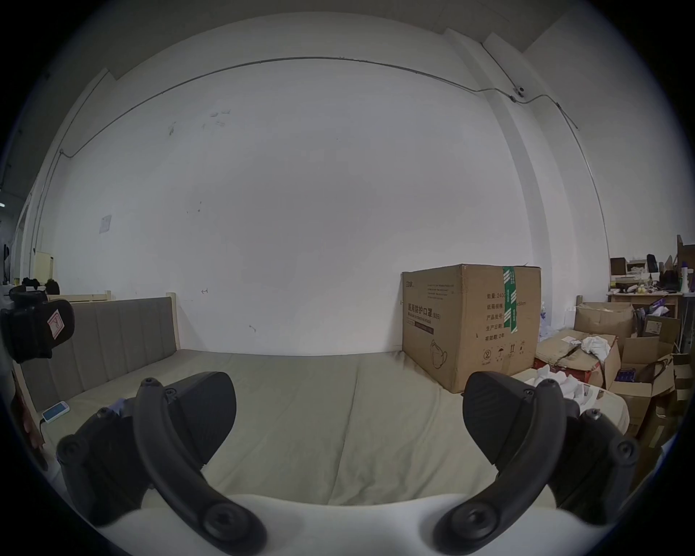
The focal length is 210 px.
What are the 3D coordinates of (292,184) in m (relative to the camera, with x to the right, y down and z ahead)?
(-0.353, -0.603, 1.199)

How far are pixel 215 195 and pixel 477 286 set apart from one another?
5.143 feet

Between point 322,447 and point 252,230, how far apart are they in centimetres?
117.1

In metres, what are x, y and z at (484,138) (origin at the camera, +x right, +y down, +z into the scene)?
(1.340, -1.367, 1.391)

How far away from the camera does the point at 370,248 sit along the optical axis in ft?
4.092

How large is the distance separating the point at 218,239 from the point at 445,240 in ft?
4.968

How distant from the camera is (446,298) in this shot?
0.762m

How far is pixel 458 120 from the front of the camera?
53.88 inches

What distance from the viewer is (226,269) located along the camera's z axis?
1134 millimetres

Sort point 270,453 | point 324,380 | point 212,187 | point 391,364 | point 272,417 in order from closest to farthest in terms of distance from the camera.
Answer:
point 270,453 < point 272,417 < point 324,380 < point 391,364 < point 212,187

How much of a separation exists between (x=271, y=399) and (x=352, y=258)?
87.7cm

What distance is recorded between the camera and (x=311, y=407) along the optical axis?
60.2 centimetres

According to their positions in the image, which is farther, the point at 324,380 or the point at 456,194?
the point at 456,194

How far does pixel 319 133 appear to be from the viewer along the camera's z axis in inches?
48.39

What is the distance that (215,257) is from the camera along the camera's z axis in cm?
112.5

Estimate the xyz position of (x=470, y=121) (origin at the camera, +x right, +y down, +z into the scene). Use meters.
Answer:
(1.216, -1.544, 1.387)

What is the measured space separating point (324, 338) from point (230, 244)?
2.718 ft

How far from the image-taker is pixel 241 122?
45.61 inches

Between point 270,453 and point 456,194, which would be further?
point 456,194

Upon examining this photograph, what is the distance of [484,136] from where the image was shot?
4.567 feet

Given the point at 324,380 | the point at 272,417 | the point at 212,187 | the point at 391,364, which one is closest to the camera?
the point at 272,417

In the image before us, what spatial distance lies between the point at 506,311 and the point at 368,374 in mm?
669

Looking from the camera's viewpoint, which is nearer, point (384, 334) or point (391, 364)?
point (391, 364)
